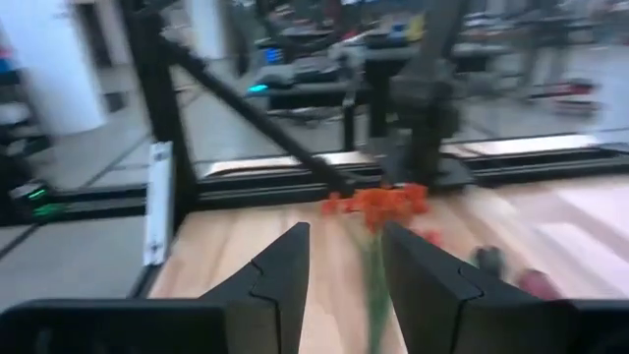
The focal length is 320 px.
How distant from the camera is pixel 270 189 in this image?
1.577ft

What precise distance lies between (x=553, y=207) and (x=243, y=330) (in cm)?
51.0

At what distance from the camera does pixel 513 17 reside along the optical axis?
13.395 ft

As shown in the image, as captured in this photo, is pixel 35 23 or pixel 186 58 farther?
pixel 35 23

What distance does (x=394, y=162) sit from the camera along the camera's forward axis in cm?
52.1

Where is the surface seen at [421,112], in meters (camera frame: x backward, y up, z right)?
(-0.433, 0.089, 0.144)

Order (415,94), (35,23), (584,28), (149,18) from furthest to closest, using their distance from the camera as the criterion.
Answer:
(584,28) > (35,23) > (415,94) > (149,18)

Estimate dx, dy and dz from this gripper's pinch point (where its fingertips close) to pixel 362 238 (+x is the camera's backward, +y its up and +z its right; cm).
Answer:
(-27.9, -5.5, 4.6)

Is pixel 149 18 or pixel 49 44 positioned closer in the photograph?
pixel 149 18

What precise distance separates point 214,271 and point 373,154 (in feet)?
1.083

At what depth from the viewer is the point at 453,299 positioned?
0.061 meters

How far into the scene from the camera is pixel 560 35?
3905mm

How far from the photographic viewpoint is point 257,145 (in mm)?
2993

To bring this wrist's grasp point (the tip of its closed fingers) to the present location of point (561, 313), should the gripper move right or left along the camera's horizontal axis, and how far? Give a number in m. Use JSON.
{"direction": "right", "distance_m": 0.019}

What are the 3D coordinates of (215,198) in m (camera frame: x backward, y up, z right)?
(-0.464, -0.029, -0.145)

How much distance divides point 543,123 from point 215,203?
12.362 ft

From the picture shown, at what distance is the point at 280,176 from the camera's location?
0.506 meters

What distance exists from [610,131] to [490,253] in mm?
3705

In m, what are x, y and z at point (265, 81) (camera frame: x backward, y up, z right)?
(-0.923, 0.281, -0.143)

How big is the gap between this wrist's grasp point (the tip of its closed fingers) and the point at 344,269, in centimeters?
24.7

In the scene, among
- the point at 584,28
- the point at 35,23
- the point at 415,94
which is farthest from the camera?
the point at 584,28

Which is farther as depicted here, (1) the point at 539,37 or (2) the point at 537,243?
(1) the point at 539,37

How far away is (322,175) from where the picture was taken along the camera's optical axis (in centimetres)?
45.8

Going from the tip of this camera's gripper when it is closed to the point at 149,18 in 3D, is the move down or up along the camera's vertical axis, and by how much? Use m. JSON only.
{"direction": "up", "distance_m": 0.195}

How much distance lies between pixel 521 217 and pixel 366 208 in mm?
216

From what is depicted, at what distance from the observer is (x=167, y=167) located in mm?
404

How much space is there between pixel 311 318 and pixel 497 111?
160.59 inches
